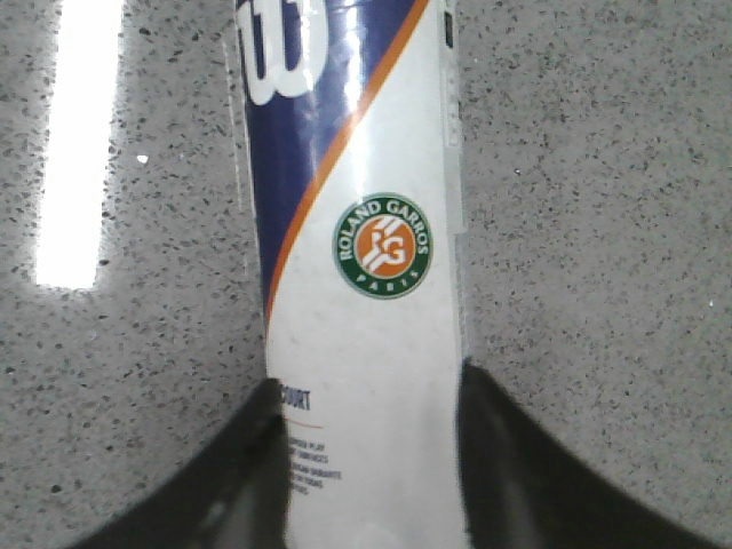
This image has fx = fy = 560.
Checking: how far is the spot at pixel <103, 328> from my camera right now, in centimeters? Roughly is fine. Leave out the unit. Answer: 21
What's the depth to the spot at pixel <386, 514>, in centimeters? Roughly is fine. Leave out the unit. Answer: 16
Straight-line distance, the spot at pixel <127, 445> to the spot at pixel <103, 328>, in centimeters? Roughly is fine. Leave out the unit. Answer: 5
